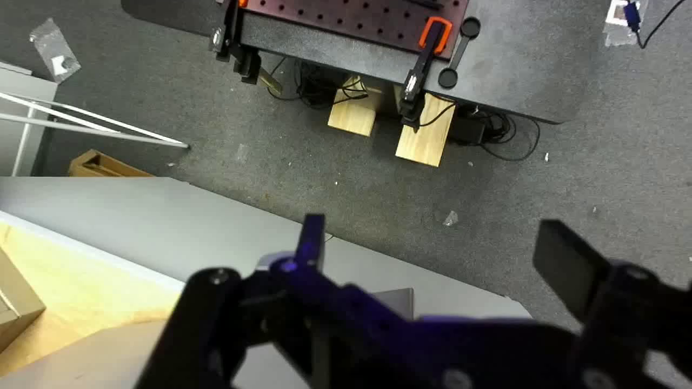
- Quick one: depth of the point at (305, 202)? Tell me briefly.
- The point at (305, 202) is at a depth of 124.5 cm.
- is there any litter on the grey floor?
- Yes, a few small scraps.
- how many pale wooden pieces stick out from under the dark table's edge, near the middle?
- There are two pale wooden pieces there.
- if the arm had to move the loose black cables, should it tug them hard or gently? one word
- Gently
- Going by depth from the camera, is the black table at (503, 76) the nearer one relative to the point at (650, 329)? Write 1 for yes and 0 for no.
- 0
